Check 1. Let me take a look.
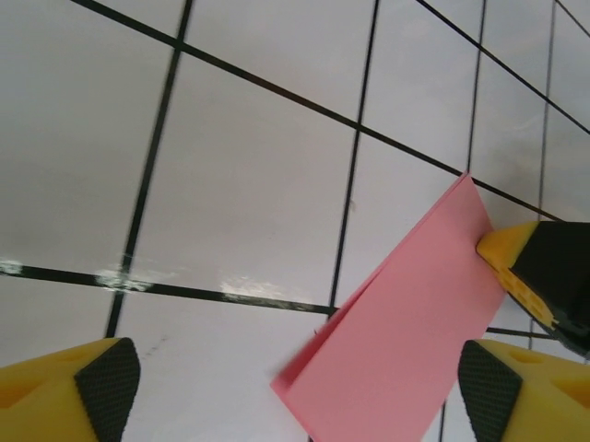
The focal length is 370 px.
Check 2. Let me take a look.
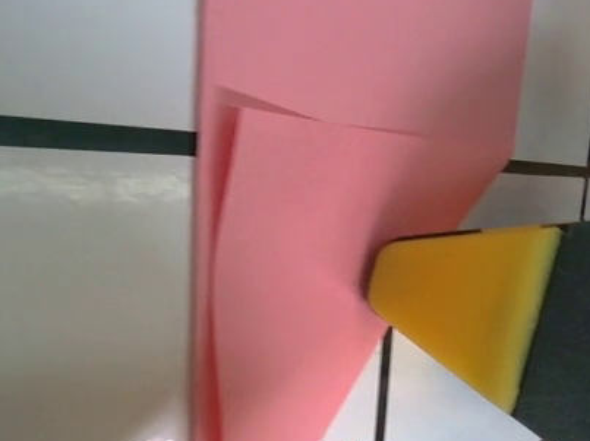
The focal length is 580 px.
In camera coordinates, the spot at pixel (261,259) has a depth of 0.11 metres.
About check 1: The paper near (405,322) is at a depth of 0.21 metres.
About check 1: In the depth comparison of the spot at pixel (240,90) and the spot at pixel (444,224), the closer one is the spot at pixel (240,90).
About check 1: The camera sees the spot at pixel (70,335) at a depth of 0.13 metres.
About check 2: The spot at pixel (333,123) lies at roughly 0.12 metres from the camera.
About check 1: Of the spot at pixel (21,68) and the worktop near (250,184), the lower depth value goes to the spot at pixel (21,68).
